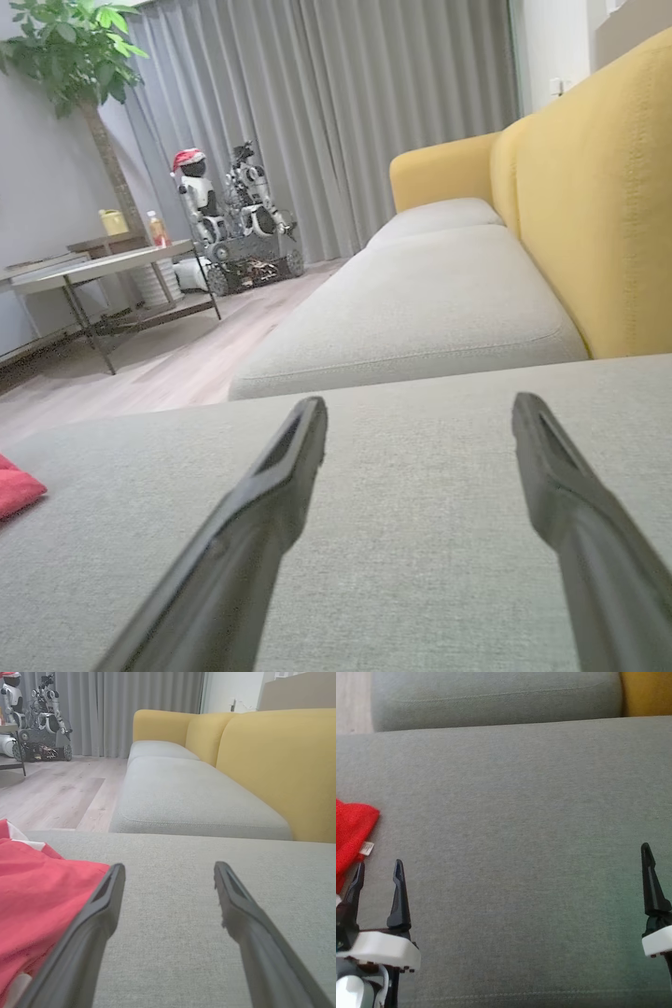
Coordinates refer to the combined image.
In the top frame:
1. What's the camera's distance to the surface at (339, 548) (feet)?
Estimated at 0.9 feet.
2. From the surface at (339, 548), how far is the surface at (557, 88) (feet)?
7.7 feet
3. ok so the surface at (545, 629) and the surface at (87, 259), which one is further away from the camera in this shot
the surface at (87, 259)
